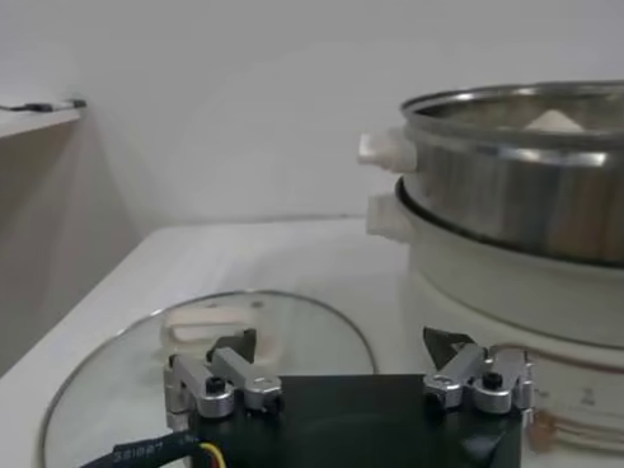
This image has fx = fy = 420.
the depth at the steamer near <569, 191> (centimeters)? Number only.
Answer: 21.9
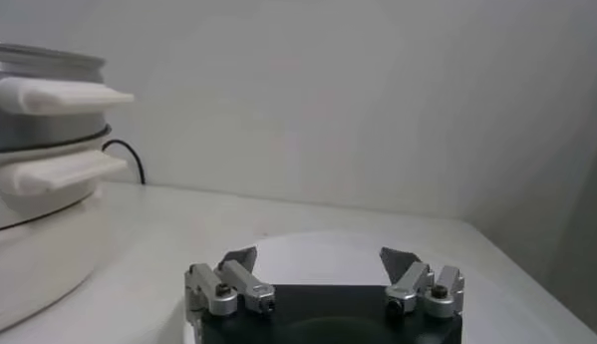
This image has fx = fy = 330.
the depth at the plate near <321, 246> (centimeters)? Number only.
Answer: 41.6
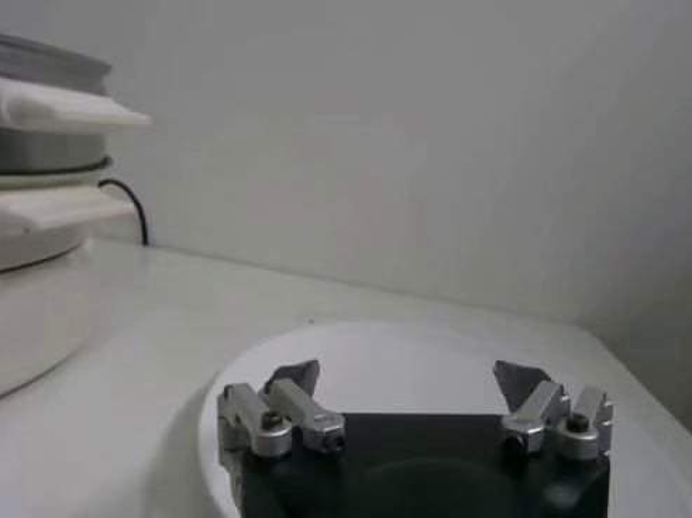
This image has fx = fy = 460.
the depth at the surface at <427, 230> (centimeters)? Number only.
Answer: 62.3
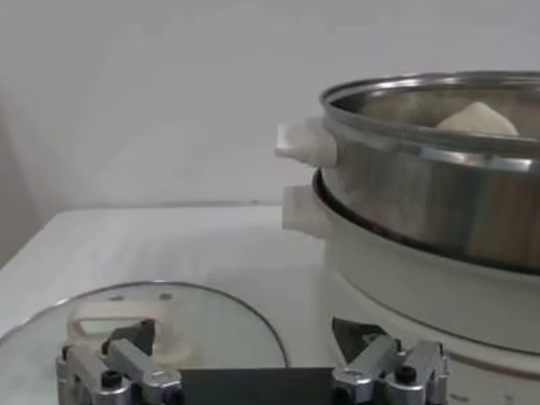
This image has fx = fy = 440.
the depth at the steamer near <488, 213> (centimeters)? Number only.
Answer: 24.9
